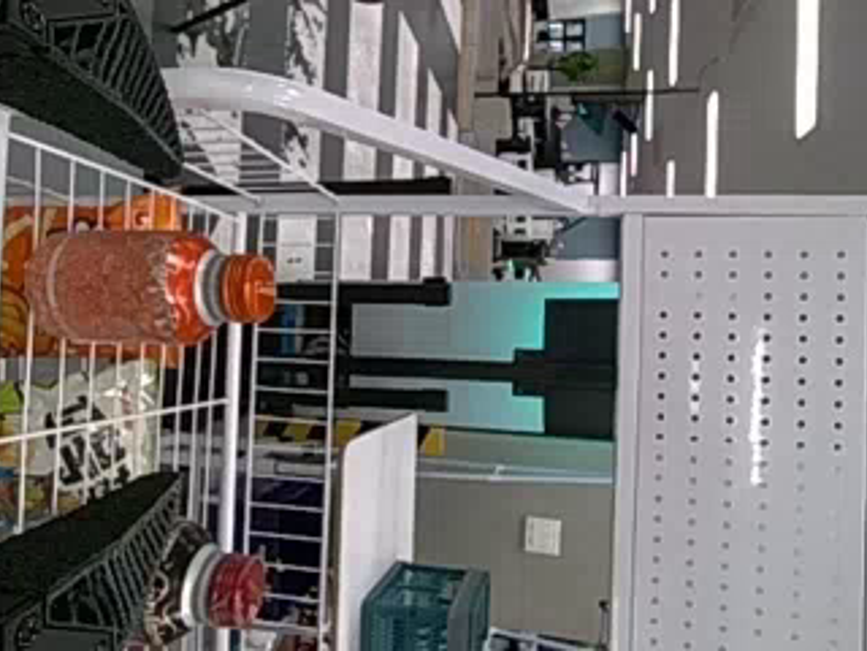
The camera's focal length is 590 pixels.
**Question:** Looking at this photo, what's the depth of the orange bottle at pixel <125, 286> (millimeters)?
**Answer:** Around 311 millimeters

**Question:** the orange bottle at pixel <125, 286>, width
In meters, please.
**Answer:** Around 0.061 meters

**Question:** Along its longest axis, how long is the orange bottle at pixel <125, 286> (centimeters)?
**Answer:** Around 13.4 centimeters

